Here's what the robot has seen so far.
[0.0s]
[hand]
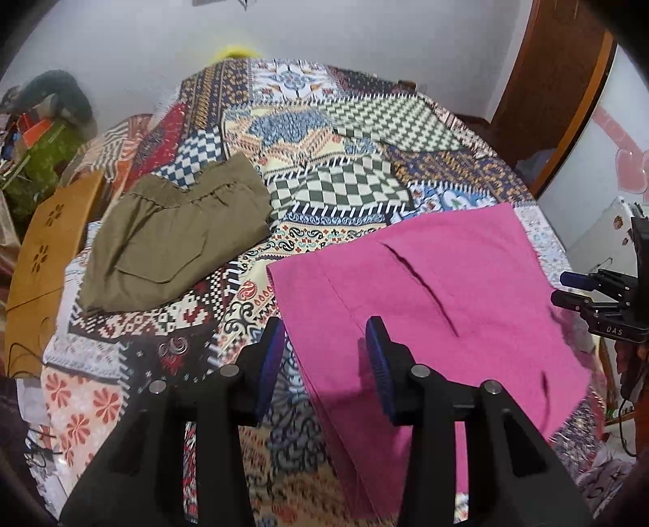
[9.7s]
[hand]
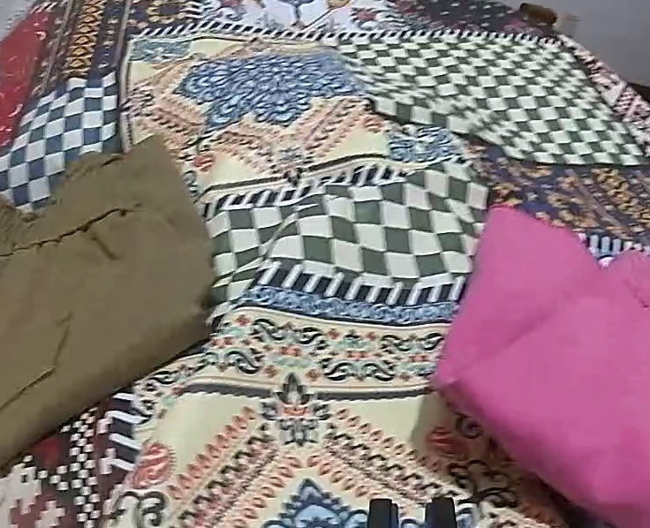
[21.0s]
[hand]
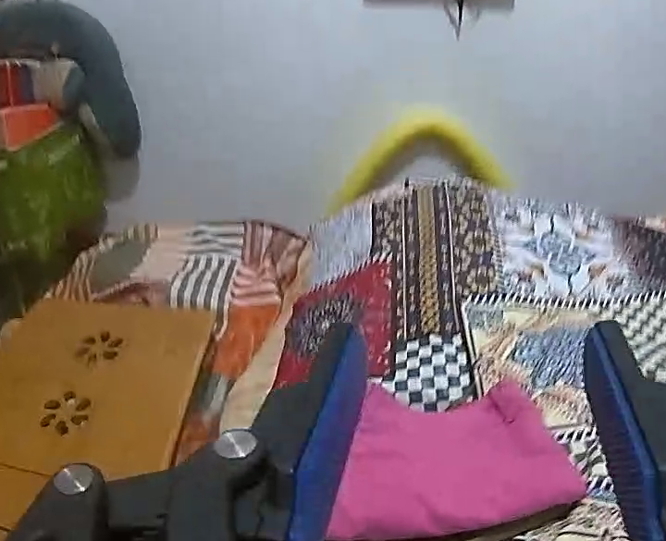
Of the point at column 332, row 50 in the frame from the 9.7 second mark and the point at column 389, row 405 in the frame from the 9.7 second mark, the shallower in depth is the point at column 389, row 405 in the frame from the 9.7 second mark.
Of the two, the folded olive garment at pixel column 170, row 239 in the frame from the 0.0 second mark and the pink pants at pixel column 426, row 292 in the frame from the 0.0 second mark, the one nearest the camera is the pink pants.
